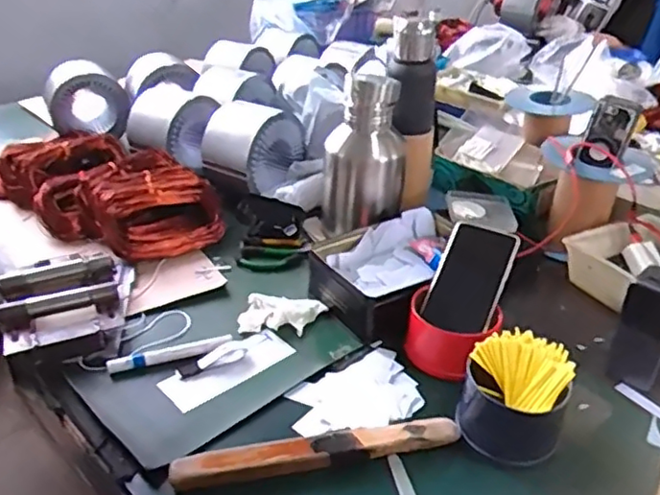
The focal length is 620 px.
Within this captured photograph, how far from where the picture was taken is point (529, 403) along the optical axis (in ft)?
1.997

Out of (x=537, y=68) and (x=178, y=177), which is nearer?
(x=178, y=177)

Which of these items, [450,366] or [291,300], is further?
[291,300]

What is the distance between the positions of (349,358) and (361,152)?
1.057ft

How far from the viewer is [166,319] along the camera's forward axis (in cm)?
79.0

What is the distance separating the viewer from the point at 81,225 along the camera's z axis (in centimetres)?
96.8

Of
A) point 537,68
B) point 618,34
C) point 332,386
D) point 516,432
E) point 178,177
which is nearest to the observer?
point 516,432

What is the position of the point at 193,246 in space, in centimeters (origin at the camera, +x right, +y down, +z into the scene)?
(-21.0, -0.2, 93.9)

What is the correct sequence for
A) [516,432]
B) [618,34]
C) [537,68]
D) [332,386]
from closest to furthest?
[516,432] → [332,386] → [537,68] → [618,34]

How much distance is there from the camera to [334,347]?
74.0cm

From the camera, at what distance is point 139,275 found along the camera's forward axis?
34.60 inches

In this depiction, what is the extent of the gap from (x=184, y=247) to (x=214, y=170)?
0.188 meters

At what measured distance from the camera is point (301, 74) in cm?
124.0

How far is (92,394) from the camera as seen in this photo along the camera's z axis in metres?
0.679

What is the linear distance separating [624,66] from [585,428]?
1.128 meters

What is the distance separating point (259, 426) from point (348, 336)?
17.2cm

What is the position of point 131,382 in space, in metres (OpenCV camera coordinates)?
(-0.224, 0.152, 0.690)

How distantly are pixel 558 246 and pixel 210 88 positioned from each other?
2.394 ft

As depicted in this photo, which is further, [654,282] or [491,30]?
[491,30]

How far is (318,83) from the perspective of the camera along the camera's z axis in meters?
1.020

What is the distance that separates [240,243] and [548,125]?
2.014 feet

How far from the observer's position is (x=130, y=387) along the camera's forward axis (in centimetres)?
68.3

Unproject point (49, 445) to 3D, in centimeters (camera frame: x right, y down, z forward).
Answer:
(-78.0, 55.0, 168.7)
